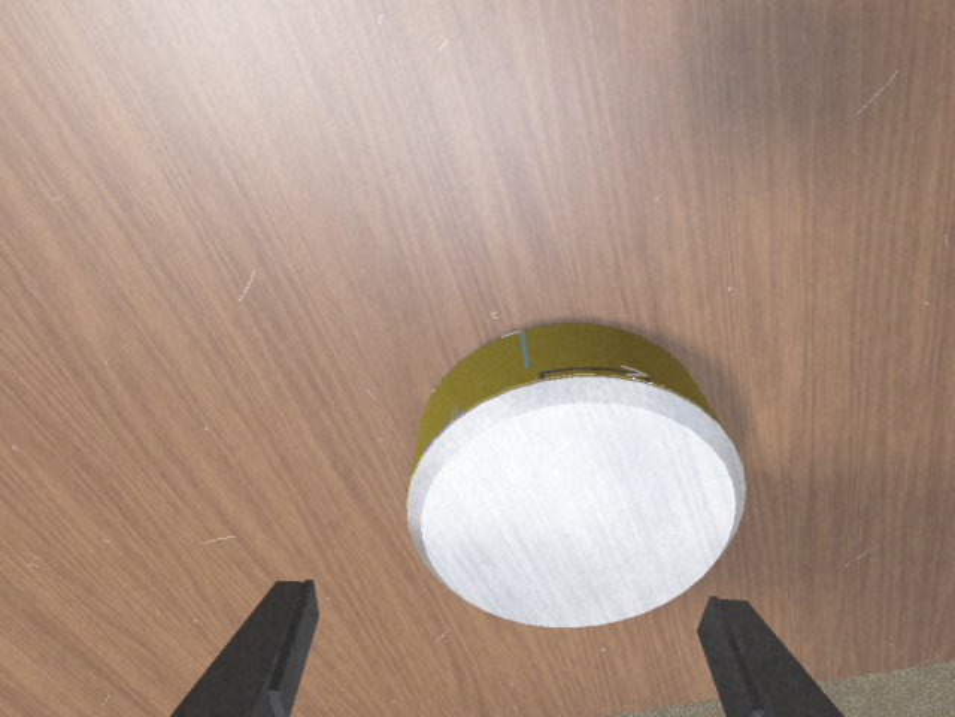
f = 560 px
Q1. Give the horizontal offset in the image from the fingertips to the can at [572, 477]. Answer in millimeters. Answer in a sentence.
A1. The left/right gap between the gripper fingers and the can at [572, 477] measures 14 millimeters to the right.

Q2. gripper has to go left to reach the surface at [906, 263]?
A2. no

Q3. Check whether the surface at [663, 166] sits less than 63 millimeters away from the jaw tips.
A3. no

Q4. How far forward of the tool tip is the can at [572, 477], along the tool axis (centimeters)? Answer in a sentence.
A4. The gripper's remaining advance to be level with the can at [572, 477] is 1.9 centimeters.

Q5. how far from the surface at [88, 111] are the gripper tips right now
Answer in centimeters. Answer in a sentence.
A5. From the end effector fingertips to the surface at [88, 111] it is 14.4 centimeters.

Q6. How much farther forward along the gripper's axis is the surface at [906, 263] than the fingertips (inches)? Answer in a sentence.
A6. Projected onto the approach axis, the distance from the fingertips to the surface at [906, 263] comes to 2.2 inches.

